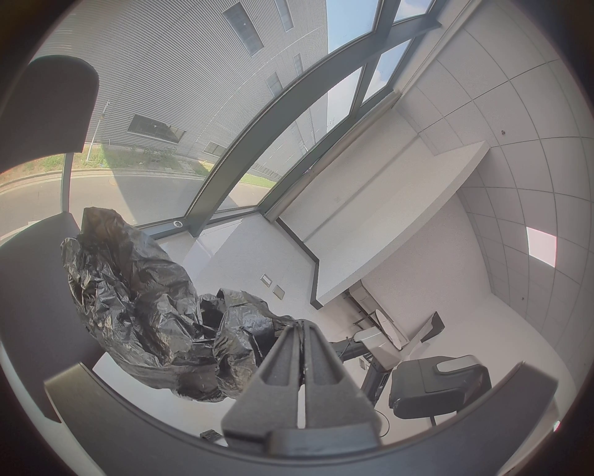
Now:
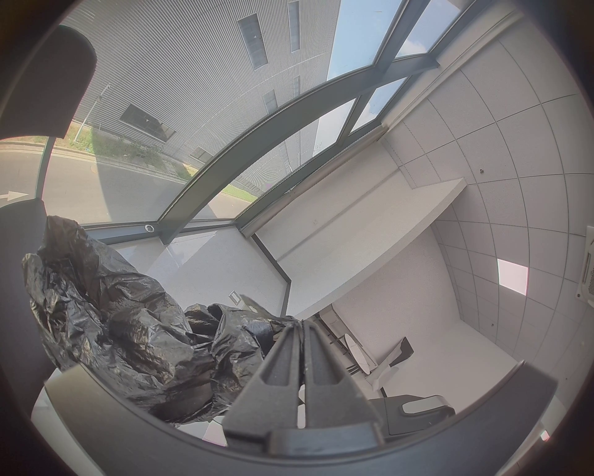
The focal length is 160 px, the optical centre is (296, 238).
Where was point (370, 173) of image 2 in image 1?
[389, 142]
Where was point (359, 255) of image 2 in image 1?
[386, 228]
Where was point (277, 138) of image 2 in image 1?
[288, 118]
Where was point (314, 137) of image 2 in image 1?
[325, 113]
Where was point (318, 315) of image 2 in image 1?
[348, 292]
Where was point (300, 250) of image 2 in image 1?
[325, 229]
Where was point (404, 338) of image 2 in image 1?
[435, 313]
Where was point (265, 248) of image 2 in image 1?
[291, 230]
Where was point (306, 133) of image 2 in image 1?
[317, 110]
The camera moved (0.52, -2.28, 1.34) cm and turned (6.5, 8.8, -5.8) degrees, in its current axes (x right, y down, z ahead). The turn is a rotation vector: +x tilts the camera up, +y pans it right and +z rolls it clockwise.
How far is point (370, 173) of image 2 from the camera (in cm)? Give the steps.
In image 1: (389, 142)
Lens distortion: too large to triangulate
Estimated depth ≈ 259.6 cm
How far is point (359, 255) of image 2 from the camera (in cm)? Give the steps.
In image 1: (386, 228)
Lens distortion: too large to triangulate
Estimated depth ≈ 188.5 cm
